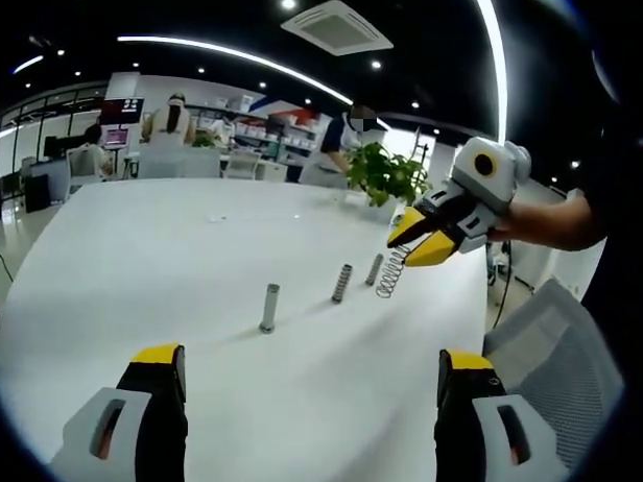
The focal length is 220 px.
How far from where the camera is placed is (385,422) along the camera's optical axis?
5.48 inches

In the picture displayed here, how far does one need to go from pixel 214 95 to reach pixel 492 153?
5.270 m

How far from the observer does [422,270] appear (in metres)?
0.502

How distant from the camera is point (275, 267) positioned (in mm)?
351

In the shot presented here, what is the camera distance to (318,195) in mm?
1139

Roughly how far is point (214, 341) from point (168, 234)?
278 millimetres

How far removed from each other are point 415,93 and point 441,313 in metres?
4.683

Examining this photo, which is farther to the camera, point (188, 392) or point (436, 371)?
point (436, 371)

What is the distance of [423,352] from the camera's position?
9.26 inches

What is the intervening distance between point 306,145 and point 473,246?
5.482 m

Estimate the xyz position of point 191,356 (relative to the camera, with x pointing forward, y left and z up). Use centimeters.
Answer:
(15.6, 11.9, -10.5)

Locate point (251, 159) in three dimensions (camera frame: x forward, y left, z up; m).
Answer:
(2.761, 0.954, 1.121)

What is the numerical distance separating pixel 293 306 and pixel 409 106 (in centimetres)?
520.4

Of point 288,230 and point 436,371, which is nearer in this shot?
point 436,371

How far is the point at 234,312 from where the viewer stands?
231 mm

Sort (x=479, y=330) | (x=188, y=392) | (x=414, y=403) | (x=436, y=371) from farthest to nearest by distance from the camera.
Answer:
1. (x=479, y=330)
2. (x=436, y=371)
3. (x=414, y=403)
4. (x=188, y=392)

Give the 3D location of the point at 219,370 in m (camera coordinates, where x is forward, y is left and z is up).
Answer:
(0.154, 0.089, -0.113)

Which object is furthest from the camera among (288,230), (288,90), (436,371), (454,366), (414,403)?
(288,90)

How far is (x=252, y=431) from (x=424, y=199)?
0.261 metres

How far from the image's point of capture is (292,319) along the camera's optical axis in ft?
0.815

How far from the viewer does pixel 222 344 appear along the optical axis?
18.3 cm

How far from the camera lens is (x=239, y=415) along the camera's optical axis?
0.121 meters

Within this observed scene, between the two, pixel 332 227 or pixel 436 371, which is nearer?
pixel 436 371
